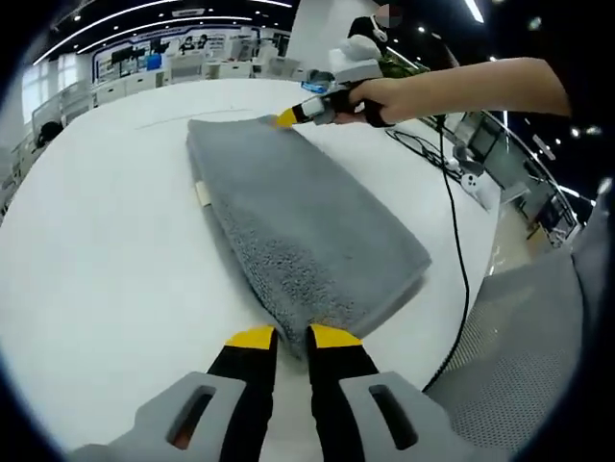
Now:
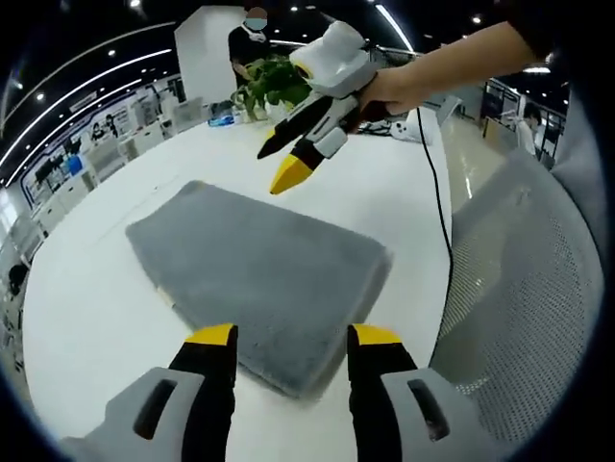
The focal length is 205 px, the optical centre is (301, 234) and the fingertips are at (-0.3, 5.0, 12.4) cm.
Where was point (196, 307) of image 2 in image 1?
[235, 214]
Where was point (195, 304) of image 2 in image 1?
[235, 212]
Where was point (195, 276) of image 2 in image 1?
[244, 191]
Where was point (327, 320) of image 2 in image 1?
[364, 296]
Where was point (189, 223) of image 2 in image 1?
[257, 146]
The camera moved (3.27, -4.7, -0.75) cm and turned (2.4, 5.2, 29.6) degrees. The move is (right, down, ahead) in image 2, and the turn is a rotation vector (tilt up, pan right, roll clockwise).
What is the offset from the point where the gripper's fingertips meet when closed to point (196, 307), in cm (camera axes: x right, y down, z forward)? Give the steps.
Match in image 1: (235, 214)
Lens distortion: too large to triangulate
Depth ≈ 18.7 cm
Right of the camera ≈ -11.2 cm
Down from the camera ≈ 7.8 cm
From the fingertips = (right, down, depth) - fingertips = (-11.2, 7.8, 18.7) - (-0.3, 5.0, 12.4) = (-10.9, 2.8, 6.3) cm
Is that point where the fingertips would close? no
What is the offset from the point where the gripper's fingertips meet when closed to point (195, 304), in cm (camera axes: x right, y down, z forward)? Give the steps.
Match in image 1: (235, 212)
Lens distortion: too large to triangulate
Depth ≈ 18.9 cm
Right of the camera ≈ -11.4 cm
Down from the camera ≈ 7.5 cm
From the fingertips = (right, down, depth) - fingertips = (-11.4, 7.5, 18.9) - (-0.3, 5.0, 12.4) = (-11.1, 2.5, 6.5) cm
Is that point where the fingertips would close? no
